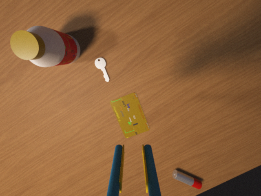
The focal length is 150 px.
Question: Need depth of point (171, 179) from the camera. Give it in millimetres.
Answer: around 337 millimeters

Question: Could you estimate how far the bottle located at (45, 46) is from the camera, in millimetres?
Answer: around 171 millimeters

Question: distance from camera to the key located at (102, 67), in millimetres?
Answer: around 264 millimeters

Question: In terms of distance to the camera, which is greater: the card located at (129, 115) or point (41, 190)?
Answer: point (41, 190)

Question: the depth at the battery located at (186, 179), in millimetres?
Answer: around 316 millimeters

